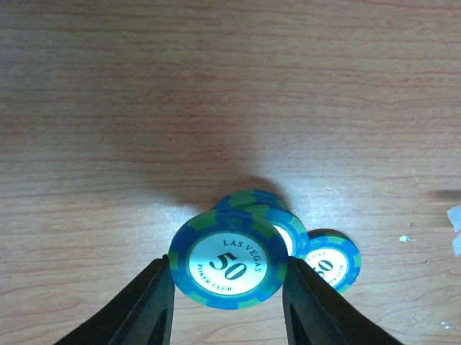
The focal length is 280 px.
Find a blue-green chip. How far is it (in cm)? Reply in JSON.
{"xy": [227, 255], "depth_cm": 8.6}
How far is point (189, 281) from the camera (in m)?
0.073
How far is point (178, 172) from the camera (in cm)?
11.3
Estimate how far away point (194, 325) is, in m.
0.067
